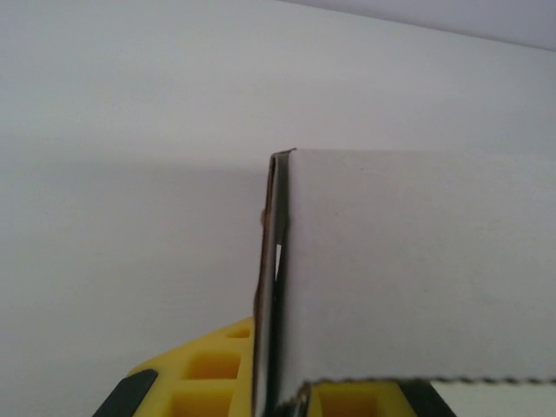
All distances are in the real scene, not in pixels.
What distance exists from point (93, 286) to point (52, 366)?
4.5cm

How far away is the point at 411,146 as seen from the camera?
360 millimetres

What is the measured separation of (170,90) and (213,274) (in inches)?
7.04

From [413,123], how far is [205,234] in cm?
27.4

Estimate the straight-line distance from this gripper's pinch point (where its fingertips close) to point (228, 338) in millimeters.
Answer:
21

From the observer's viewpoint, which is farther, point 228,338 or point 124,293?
point 124,293

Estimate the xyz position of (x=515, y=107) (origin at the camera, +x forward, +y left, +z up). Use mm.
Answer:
(469, -335, 141)

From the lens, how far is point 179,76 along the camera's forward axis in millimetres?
320

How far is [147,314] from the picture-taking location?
203 millimetres

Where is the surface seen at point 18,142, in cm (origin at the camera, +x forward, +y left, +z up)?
(24.0, 18.3, 4.7)

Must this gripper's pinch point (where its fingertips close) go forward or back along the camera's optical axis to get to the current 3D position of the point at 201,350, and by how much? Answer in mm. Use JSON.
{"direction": "back", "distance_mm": 22}

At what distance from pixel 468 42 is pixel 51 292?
64.6cm

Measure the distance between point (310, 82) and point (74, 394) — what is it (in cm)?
33.7

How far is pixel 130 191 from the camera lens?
24.3 centimetres

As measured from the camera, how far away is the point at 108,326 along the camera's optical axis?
19.4 cm

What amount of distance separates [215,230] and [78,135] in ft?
0.42

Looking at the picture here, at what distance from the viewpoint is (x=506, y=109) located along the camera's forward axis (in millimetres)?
459

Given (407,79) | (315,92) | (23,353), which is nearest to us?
(23,353)

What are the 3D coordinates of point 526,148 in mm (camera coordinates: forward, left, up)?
(420, -314, 74)

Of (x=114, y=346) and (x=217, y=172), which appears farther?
(x=217, y=172)

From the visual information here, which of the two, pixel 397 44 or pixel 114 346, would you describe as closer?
pixel 114 346

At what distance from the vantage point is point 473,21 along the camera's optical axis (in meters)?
0.57

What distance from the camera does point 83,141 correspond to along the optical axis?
0.26m

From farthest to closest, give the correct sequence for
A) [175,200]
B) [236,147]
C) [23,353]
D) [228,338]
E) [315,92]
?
[315,92] > [236,147] > [175,200] > [23,353] > [228,338]

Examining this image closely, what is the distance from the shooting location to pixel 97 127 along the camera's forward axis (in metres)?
0.27

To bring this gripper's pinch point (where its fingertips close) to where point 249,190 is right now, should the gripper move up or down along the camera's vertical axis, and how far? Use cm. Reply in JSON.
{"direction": "up", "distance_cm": 4.9}

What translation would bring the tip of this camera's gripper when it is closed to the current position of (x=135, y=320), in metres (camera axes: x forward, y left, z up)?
(0.107, 0.084, -0.031)
